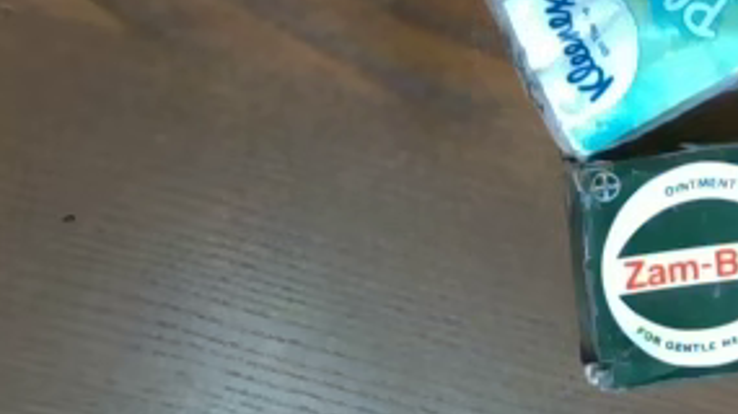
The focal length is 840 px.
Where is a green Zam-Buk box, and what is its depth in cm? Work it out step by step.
Position in the image: (692, 236)
Opposite edges: (685, 151), (710, 375)
Span in the image = sqrt((710 - 685)^2 + (375 - 151)^2) = 225 px
Physical span ≈ 6.1 cm
Depth = focal length * physical span / span in the image = 840 * 6.1 / 225 = 22.8 cm
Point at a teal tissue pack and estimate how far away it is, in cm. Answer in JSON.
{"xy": [659, 3], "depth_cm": 20.2}
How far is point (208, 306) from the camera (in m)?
0.246
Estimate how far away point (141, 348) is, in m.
0.247
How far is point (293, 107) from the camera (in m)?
0.235
